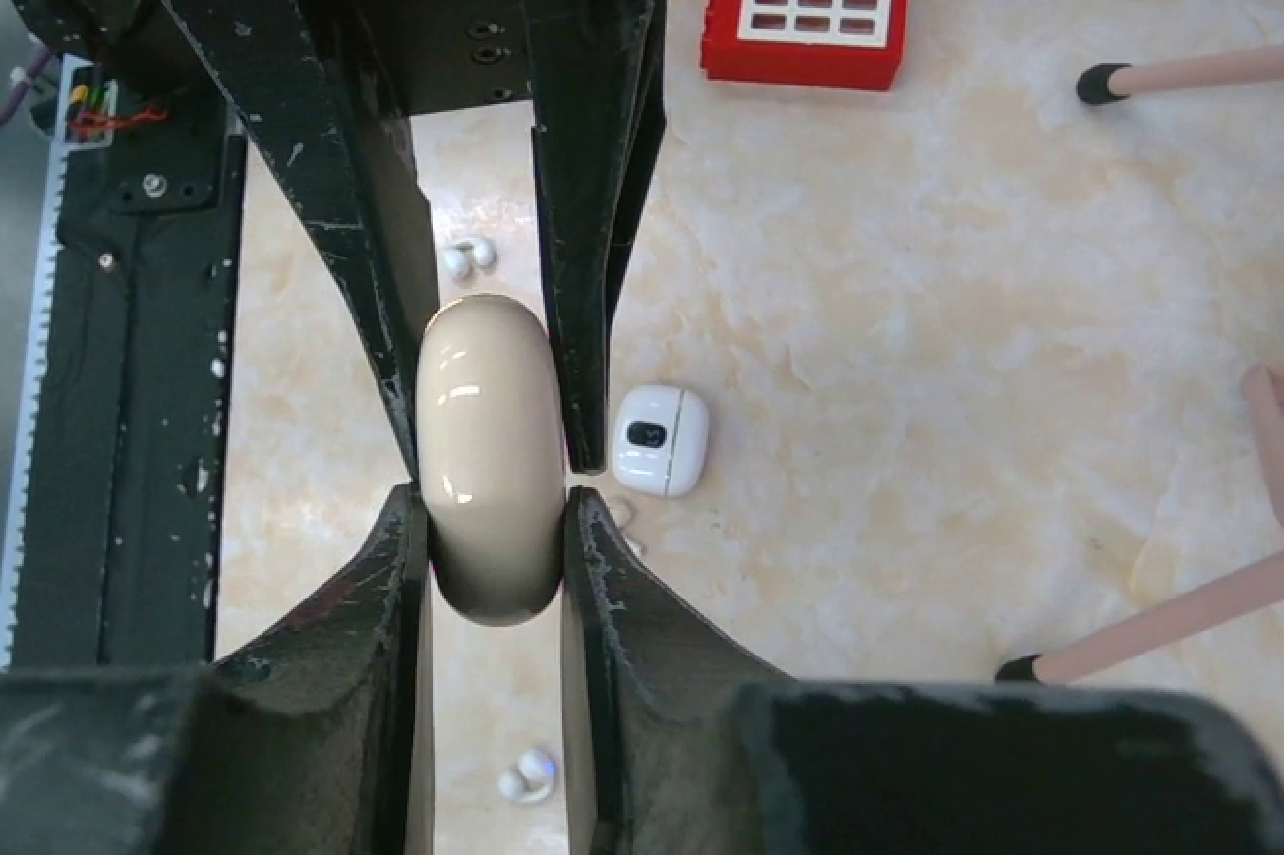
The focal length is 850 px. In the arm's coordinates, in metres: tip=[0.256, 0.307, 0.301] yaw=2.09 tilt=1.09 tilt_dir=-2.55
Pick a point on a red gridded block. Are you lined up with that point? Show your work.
Red gridded block: pixel (805, 14)
Going straight down, the gripper lands at: (508, 506)
Error right in the image: about 0.113 m
Error up in the image: about 0.270 m
Image right, in the arm's axes = (cos(yaw), sin(yaw)) = (cos(2.09), sin(2.09)) = (-0.496, 0.868)
Image up, in the arm's axes = (-sin(yaw), cos(yaw)) = (-0.868, -0.496)
Move = error right * image right + error up * image up = 0.113 * (-0.496, 0.868) + 0.270 * (-0.868, -0.496) = (-0.290, -0.036) m
New position = tip + move = (0.256, 0.307) + (-0.290, -0.036) = (-0.034, 0.271) m
Distance to move = sqrt((-0.290)^2 + (-0.036)^2) = 0.292 m
Lined up (within 0.02 m)? 0.292 >= 0.02, so no
